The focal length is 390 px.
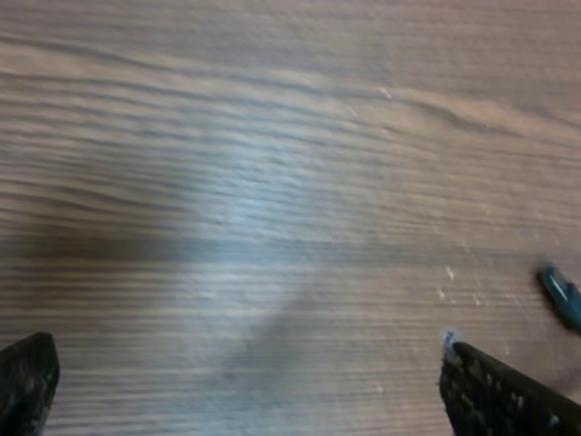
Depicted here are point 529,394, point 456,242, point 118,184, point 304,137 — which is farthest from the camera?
point 456,242

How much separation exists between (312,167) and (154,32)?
0.084m

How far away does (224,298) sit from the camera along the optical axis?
0.157 meters

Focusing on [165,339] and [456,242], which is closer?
[165,339]

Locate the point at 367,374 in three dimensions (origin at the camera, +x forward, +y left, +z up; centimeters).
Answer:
(17.5, -3.3, -6.9)

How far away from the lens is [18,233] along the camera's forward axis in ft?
0.441

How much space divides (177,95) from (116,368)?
0.109 meters

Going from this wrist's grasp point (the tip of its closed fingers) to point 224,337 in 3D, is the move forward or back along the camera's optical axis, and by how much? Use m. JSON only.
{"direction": "forward", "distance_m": 0.062}

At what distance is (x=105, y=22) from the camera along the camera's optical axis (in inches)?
5.76

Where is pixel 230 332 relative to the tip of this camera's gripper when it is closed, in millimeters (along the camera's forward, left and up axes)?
(62, 15, -12)

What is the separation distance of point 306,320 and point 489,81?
0.479 ft

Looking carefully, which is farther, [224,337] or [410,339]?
[410,339]

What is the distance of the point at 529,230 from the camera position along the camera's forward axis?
205mm

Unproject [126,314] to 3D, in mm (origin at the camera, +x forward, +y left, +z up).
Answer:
(145, 63, -37)

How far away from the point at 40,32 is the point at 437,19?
174mm

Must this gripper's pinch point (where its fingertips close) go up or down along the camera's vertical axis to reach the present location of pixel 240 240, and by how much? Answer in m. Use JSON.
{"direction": "up", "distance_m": 0.025}

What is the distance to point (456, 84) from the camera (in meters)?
0.195

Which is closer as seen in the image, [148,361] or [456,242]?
[148,361]

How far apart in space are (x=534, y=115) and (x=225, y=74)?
0.514 ft

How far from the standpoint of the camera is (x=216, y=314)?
0.155 meters

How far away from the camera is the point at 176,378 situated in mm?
150

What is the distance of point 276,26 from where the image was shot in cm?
16.8

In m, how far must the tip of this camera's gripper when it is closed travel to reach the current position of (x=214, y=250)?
0.068

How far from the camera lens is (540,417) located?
6.9cm

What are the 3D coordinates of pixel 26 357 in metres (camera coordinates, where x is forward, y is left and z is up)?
(0.077, 0.055, -0.029)

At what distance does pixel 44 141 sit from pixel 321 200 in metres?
0.112

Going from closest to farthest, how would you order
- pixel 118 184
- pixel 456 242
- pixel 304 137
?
1. pixel 118 184
2. pixel 304 137
3. pixel 456 242
